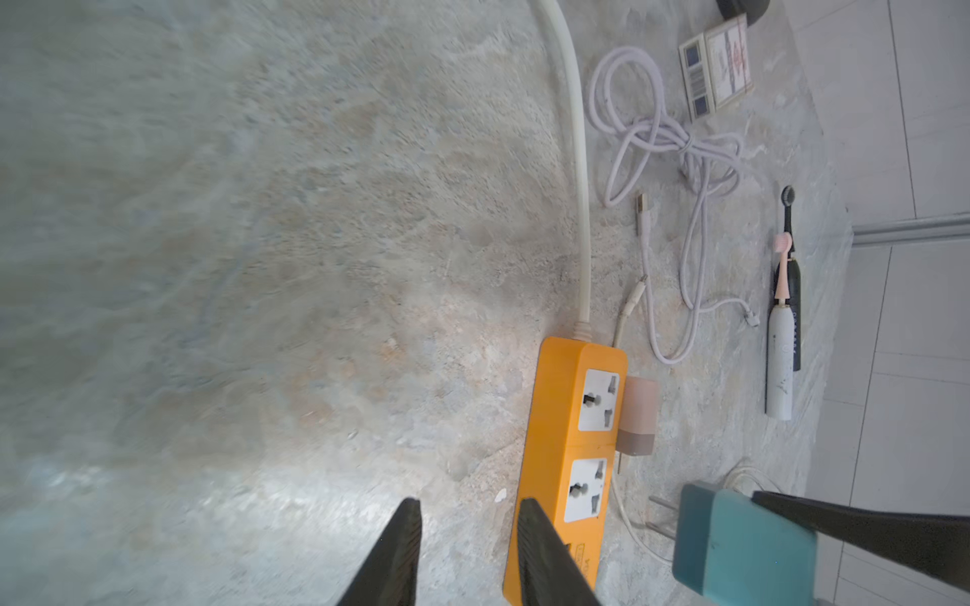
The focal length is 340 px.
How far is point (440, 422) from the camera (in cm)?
16.9
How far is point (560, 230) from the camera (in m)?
0.206
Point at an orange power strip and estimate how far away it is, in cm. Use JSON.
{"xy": [581, 373], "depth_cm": 18.2}
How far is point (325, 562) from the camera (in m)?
0.143
